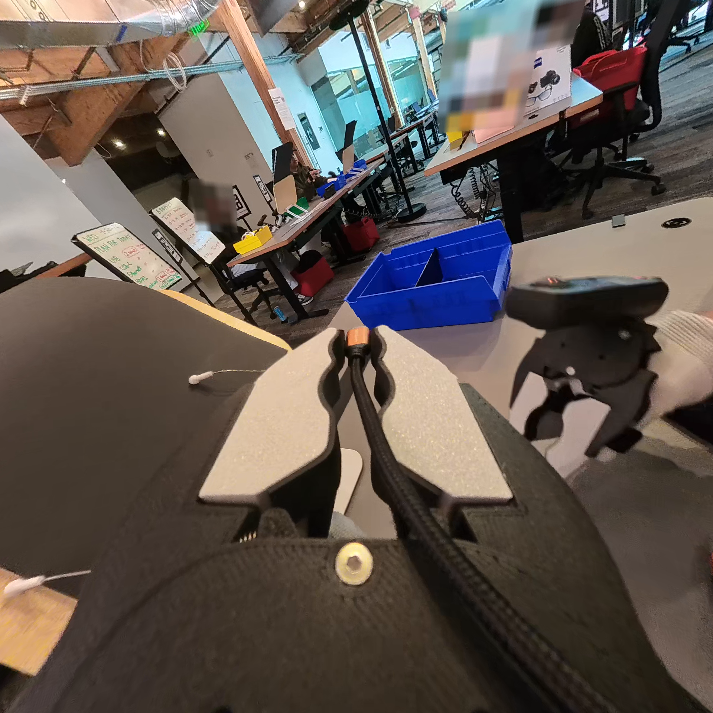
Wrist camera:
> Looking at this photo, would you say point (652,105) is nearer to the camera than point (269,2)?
Yep
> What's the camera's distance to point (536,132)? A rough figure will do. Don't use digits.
Five feet
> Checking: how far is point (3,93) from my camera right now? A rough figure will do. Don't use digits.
Ten feet
